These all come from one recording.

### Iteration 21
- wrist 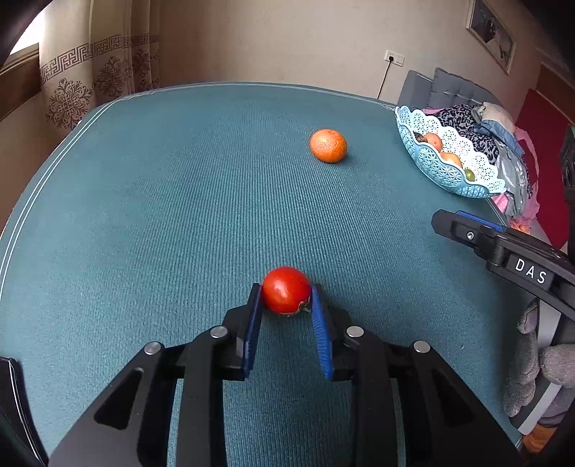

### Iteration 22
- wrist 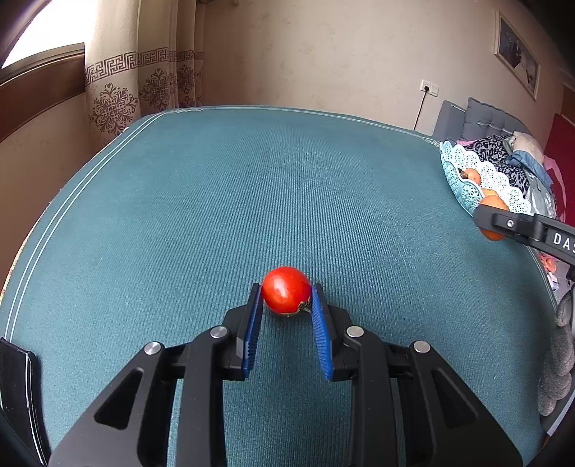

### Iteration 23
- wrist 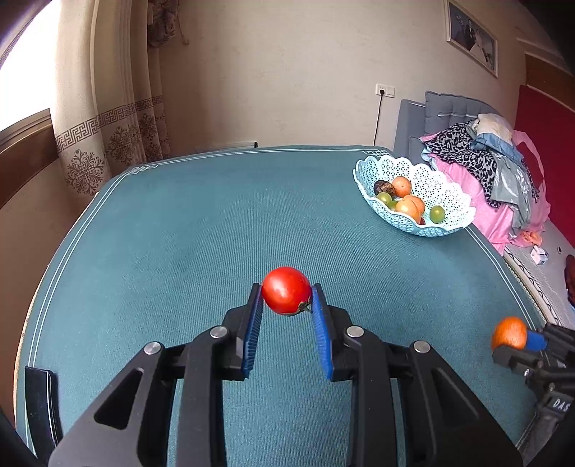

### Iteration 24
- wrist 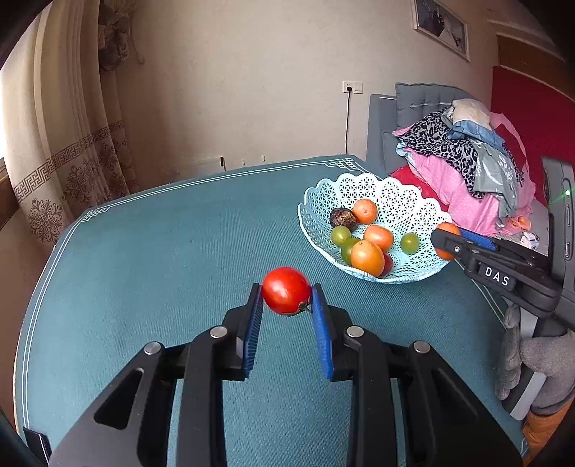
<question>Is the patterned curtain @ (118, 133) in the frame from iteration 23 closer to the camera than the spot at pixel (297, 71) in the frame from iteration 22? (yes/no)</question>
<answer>Yes.</answer>
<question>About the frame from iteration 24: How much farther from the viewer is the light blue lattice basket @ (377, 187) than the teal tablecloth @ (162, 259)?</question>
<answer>2.1 in.</answer>
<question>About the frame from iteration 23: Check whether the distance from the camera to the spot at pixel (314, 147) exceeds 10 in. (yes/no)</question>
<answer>Yes.</answer>
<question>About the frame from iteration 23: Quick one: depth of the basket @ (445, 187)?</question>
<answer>13.1 in.</answer>
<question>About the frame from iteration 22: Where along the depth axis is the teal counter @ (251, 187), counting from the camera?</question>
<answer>8.4 in.</answer>
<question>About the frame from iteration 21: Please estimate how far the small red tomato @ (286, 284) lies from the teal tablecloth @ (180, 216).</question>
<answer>3.9 in.</answer>
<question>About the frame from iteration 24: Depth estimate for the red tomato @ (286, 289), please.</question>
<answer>4.4 in.</answer>
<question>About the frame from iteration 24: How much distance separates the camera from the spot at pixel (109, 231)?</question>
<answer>13.2 in.</answer>
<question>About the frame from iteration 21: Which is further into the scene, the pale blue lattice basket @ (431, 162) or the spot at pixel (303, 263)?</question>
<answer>The pale blue lattice basket @ (431, 162).</answer>
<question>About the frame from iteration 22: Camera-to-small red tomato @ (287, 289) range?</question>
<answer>4.4 in.</answer>
